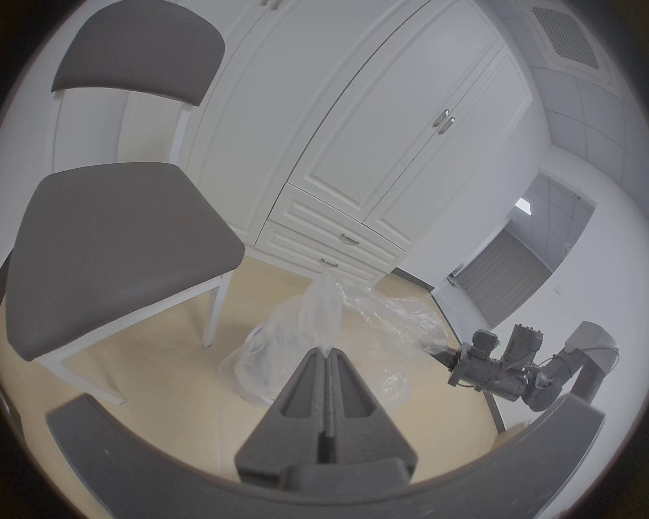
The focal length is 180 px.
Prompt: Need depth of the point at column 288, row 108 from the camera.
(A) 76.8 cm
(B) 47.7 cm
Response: (B) 47.7 cm

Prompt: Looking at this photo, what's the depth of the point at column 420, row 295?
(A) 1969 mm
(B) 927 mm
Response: (A) 1969 mm

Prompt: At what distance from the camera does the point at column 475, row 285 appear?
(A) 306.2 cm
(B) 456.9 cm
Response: (B) 456.9 cm

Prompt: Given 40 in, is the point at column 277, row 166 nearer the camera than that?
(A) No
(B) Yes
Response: (B) Yes

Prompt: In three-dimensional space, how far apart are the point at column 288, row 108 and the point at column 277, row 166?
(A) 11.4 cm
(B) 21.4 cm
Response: (B) 21.4 cm

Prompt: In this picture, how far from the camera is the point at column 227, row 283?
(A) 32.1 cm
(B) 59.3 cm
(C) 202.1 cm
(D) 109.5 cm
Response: (A) 32.1 cm

